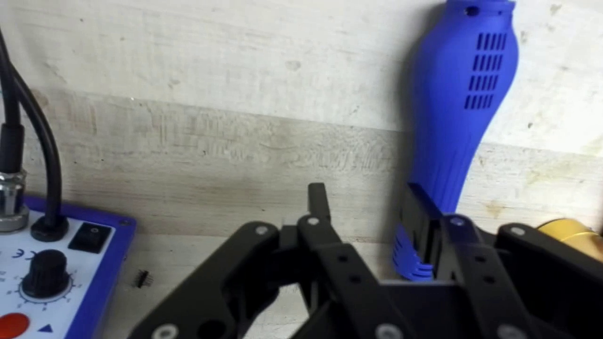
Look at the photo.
At what distance from the camera does the pale wooden bench at pixel (188, 165) appear?
A) 21.4 cm
B) 42.7 cm
A) 21.4 cm

Where along the depth axis is the spot at (179, 264), counting from the camera?
A) 16.4 cm
B) 24.9 cm
B) 24.9 cm

The spot at (201, 287) — depth?
A) 15.3 cm
B) 9.1 cm
C) 3.2 cm
D) 5.4 cm
B) 9.1 cm

What's the camera's distance to the spot at (21, 22)?
A) 16.5 cm
B) 28.4 cm
A) 16.5 cm

The spot at (139, 234) is how far from the camera?
A) 11.5 cm
B) 5.7 cm
C) 46.8 cm
D) 23.2 cm
D) 23.2 cm

